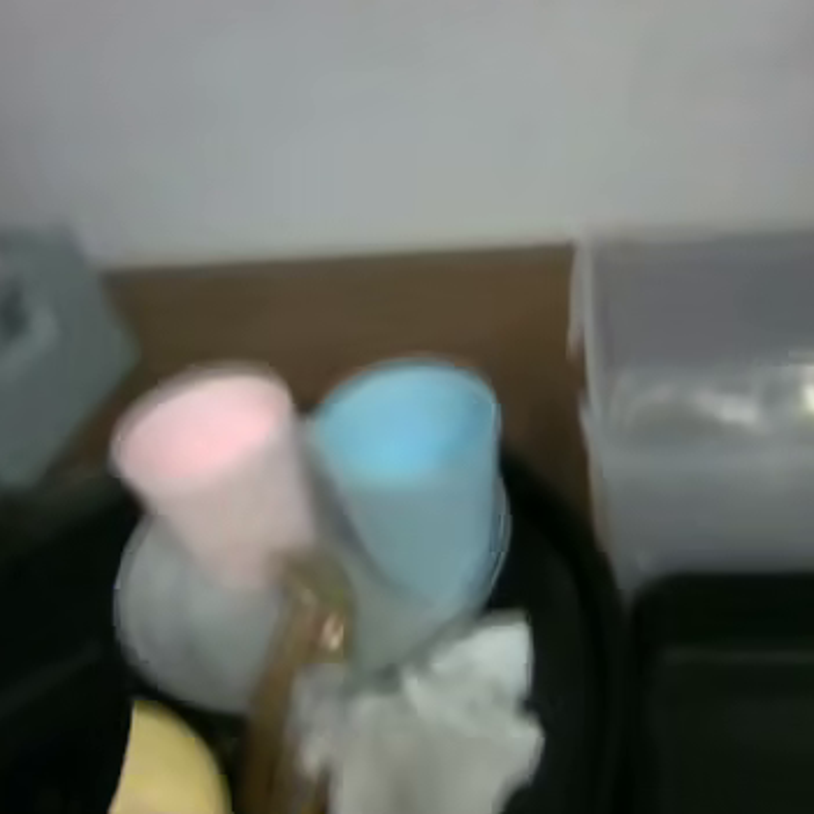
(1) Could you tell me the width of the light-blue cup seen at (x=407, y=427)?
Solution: 70 mm.
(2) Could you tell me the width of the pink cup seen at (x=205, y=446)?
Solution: 70 mm.
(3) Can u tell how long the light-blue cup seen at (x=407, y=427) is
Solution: 107 mm.
